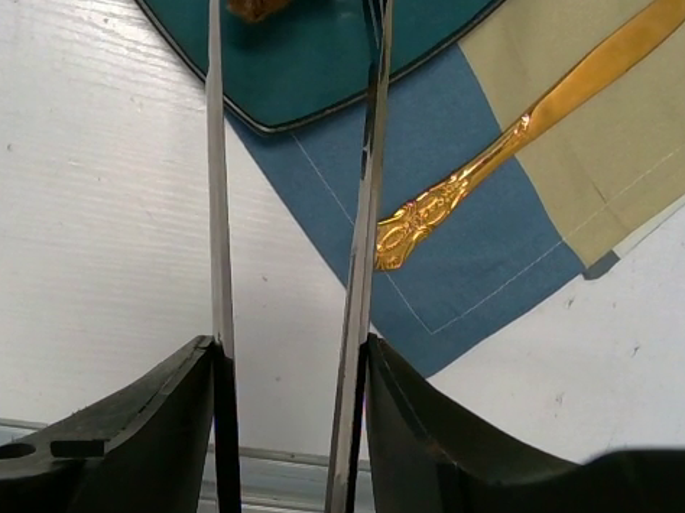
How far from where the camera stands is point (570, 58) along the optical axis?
28.6cm

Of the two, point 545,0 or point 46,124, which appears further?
point 545,0

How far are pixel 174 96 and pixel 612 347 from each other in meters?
0.266

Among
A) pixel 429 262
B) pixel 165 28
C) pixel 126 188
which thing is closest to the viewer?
pixel 165 28

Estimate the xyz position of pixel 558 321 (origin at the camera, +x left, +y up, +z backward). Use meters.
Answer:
(-0.117, -0.036, -0.311)

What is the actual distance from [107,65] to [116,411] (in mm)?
210

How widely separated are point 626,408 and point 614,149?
0.482 ft

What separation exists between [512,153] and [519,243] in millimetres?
46

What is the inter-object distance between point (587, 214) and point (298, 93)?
162mm

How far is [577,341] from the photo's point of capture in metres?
0.315

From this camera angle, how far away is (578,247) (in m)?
0.302

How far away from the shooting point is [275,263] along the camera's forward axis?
0.923 feet

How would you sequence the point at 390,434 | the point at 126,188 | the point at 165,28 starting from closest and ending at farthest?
the point at 390,434 < the point at 165,28 < the point at 126,188

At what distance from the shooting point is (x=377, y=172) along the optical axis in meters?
0.281

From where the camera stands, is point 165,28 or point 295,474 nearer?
point 165,28

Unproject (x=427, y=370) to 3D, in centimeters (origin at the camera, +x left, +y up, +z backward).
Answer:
(-4.5, -6.1, -30.3)

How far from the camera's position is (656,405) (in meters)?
0.330

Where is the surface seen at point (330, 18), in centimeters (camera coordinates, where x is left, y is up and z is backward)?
(0.6, 10.3, -25.0)

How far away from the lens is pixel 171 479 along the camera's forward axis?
0.324ft

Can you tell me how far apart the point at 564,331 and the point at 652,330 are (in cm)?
5.3

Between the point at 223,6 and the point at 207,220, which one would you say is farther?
the point at 207,220

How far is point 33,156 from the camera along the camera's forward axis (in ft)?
0.837

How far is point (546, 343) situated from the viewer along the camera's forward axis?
1.023 feet
